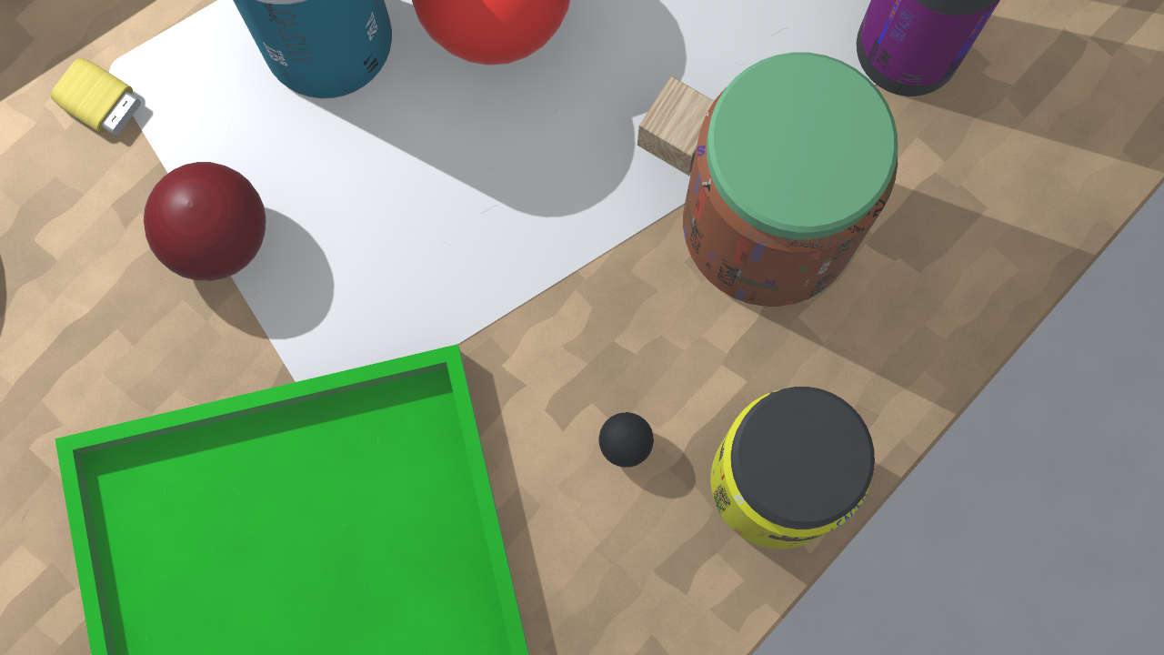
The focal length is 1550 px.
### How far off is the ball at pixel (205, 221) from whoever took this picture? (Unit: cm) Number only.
71.1

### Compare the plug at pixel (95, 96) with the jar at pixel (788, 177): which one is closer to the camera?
jar

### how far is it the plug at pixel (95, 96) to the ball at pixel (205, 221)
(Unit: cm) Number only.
11.1

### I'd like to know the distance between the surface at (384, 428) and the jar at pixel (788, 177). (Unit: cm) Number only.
23.6

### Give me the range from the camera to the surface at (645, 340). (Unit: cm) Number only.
75.5

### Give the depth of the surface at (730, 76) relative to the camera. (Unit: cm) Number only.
78.3

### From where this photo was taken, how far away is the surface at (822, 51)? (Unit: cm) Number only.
78.6

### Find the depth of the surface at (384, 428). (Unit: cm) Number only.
74.3

